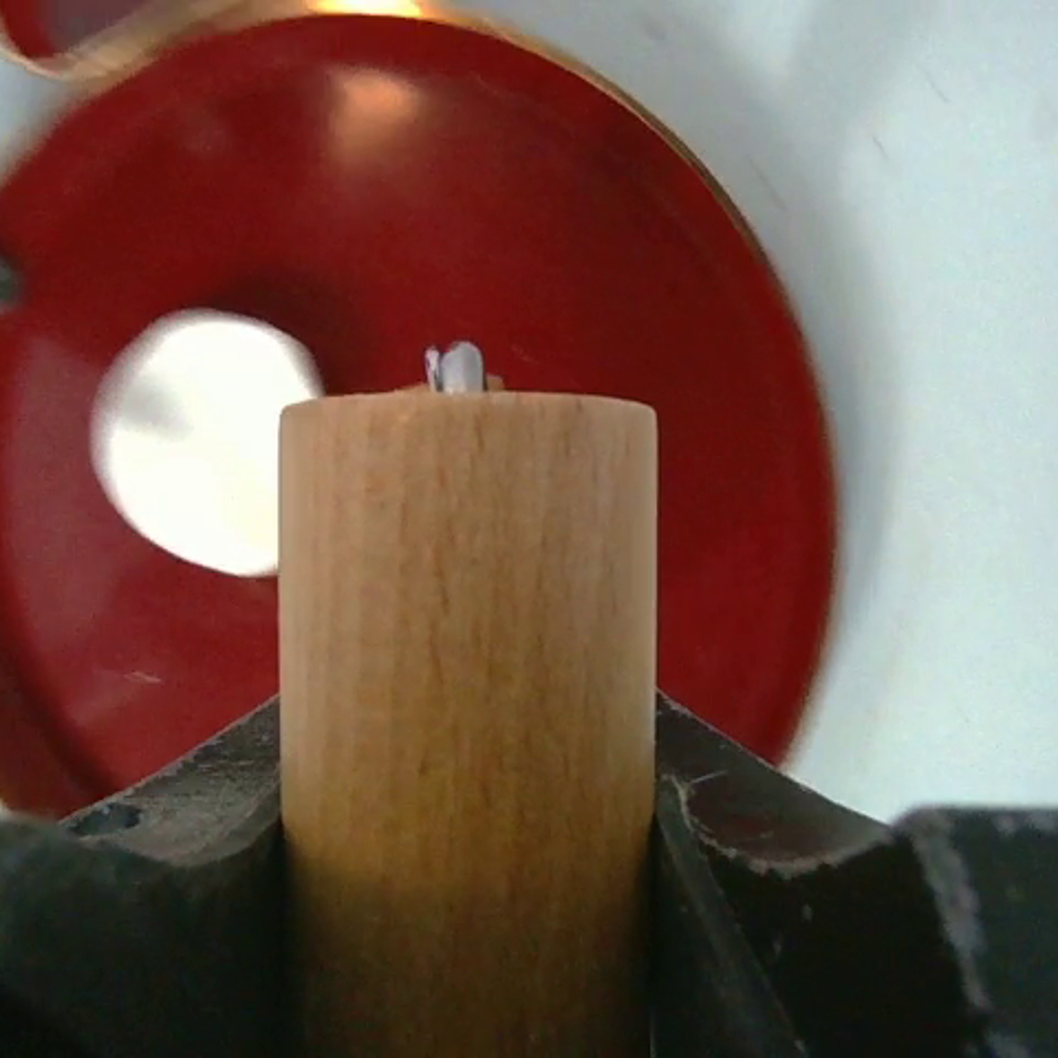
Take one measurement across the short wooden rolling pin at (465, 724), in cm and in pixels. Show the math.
Real size ≈ 3.2 cm
Edge pixels: (283, 724), (651, 724)
Size in pixels = 651 − 283 = 368 px
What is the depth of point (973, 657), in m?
0.259
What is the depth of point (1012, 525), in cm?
25.3
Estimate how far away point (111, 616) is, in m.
0.333
